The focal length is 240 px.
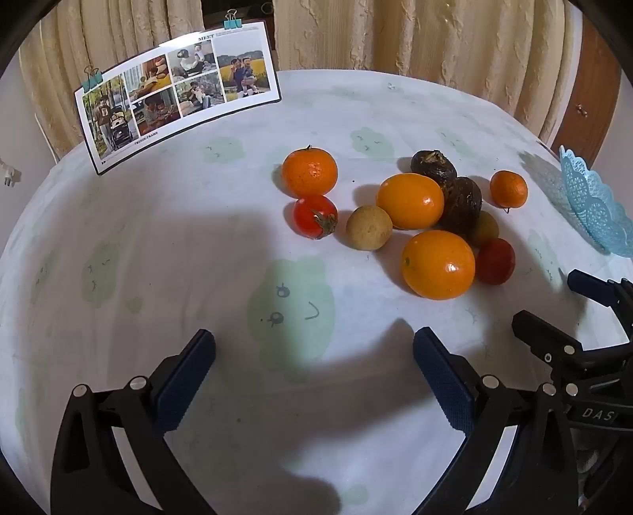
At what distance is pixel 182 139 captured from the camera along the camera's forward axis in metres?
0.249

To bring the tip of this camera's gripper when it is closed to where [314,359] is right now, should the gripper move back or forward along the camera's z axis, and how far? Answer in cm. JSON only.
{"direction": "back", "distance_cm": 2.2}

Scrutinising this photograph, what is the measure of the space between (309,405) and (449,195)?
0.475 ft

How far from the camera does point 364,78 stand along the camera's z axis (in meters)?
0.357

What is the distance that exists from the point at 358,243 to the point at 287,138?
158 mm

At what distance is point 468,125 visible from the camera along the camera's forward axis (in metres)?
0.286

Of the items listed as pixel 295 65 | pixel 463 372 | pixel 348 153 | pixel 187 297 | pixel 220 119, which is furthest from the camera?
pixel 295 65

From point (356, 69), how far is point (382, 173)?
504mm

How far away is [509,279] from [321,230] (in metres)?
0.138

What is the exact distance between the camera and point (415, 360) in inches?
4.07

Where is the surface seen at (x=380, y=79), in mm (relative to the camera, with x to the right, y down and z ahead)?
(128, -350, 362)

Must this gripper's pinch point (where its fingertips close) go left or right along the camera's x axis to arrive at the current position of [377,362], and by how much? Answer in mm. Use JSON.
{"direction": "right", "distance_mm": 30}

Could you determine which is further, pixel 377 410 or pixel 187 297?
pixel 187 297

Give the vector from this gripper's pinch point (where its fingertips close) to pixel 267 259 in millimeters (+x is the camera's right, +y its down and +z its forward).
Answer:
(-27, -36, 11)

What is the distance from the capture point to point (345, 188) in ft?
0.587

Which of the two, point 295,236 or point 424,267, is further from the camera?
point 295,236

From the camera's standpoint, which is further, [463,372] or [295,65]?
[295,65]

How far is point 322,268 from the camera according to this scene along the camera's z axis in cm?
13.7

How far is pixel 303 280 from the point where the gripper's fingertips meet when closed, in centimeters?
2.5

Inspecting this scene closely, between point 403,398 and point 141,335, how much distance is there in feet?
0.478

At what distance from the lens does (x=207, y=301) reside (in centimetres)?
12.5

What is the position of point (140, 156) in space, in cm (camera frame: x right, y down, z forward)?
(-22.9, -13.7, 23.8)

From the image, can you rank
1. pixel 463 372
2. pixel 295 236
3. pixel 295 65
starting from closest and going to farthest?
pixel 463 372 < pixel 295 236 < pixel 295 65

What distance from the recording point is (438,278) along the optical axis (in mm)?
107

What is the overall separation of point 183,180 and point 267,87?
20.9 cm

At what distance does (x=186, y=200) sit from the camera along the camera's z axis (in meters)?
0.176

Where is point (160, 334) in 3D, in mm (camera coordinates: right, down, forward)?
(-87, 41, 112)
